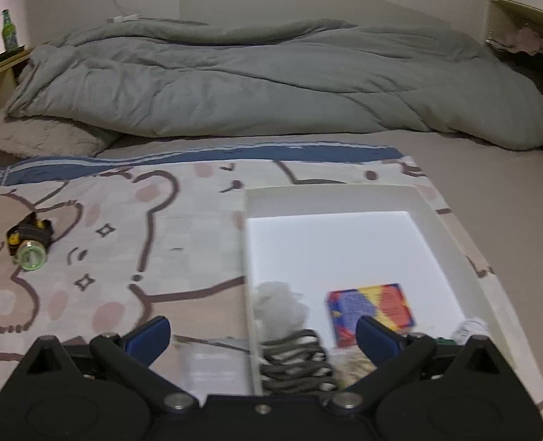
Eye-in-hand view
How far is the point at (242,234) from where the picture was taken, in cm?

The depth is 40.0 cm.

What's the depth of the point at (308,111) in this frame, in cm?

The depth is 64.4 cm.

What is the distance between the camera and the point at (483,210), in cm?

It's 47.7 cm away.

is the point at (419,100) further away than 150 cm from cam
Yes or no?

no

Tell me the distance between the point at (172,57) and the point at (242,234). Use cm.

Estimated: 58.7 cm.

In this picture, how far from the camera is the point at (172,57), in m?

About 0.666 m from the camera.

